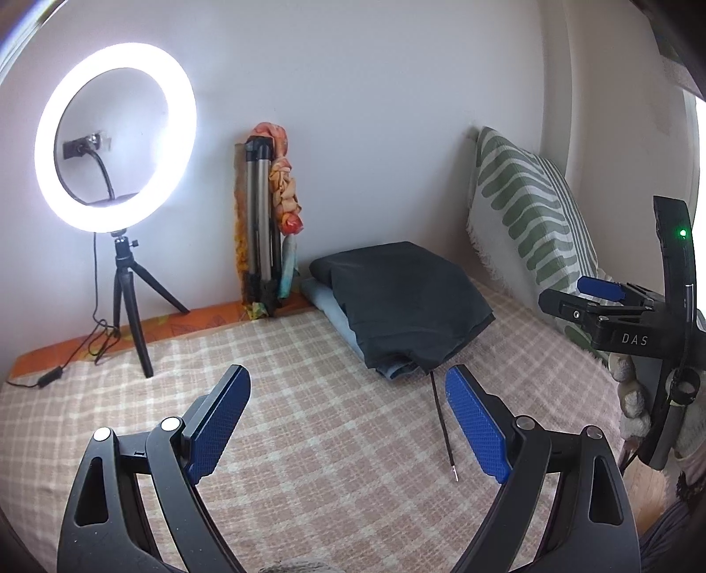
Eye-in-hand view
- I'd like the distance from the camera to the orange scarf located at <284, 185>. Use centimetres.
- 35.7 centimetres
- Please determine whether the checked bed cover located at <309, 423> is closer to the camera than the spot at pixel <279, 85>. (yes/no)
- yes
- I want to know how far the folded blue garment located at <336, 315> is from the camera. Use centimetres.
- 40.1 centimetres
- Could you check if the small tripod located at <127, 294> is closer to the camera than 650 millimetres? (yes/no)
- yes
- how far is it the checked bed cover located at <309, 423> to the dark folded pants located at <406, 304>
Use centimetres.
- 20.9 centimetres
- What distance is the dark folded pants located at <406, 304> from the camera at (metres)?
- 0.382 metres
